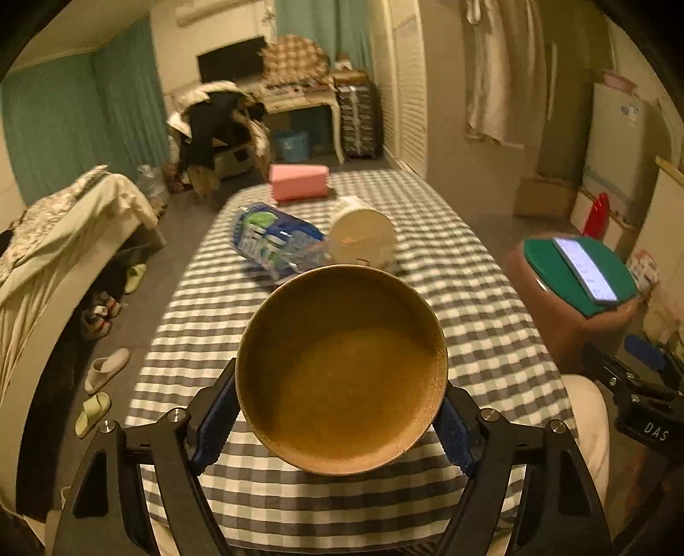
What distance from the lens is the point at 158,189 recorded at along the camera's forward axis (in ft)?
6.805

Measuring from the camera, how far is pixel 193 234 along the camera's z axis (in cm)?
150.6

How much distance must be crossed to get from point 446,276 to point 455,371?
0.107m

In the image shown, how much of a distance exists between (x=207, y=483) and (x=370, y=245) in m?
0.250

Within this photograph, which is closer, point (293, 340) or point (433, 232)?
point (293, 340)

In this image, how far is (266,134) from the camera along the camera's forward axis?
1.695 meters

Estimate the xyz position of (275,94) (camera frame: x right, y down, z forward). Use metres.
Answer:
(-0.480, -1.686, 1.742)

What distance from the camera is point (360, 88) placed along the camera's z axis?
5.476 ft

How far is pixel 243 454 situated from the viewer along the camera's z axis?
0.149 metres

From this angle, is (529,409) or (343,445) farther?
(529,409)

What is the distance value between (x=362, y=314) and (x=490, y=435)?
0.234 ft

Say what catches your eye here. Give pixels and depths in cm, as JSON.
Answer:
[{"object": "pink box", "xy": [299, 182], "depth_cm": 40.6}, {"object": "blue label", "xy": [274, 244], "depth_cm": 23.0}, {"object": "brown paper cup", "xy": [341, 372], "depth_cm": 10.9}, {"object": "white printed cup", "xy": [364, 235], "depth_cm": 25.0}, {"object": "checked table", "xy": [462, 274], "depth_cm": 25.4}]

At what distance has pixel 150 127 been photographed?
81.57 inches

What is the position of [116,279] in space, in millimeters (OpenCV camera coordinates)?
(-1383, -83, 1266)

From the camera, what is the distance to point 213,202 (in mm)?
1852

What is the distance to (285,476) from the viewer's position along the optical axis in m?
0.137

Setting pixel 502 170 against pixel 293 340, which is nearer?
pixel 293 340

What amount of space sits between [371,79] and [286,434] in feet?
8.700
